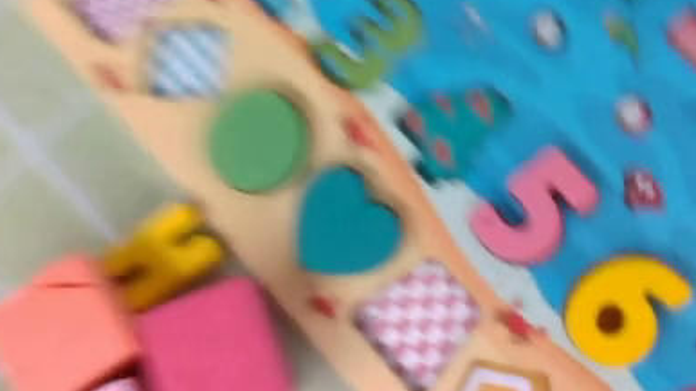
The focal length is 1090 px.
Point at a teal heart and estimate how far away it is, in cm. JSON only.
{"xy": [348, 233], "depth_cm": 36.4}
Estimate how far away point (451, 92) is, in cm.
37.6
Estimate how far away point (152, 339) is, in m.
0.336
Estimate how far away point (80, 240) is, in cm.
37.0
